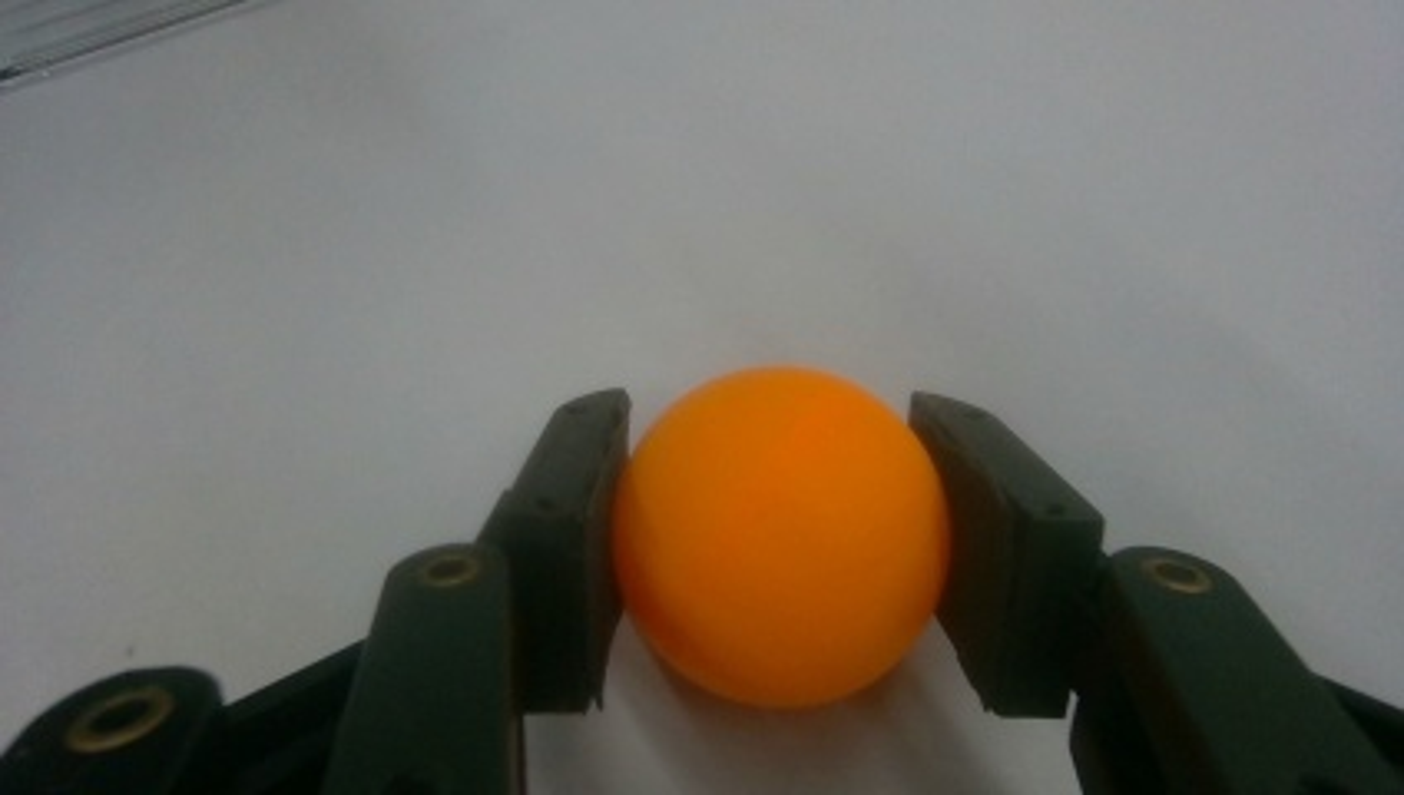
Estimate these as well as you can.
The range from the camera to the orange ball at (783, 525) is three inches.
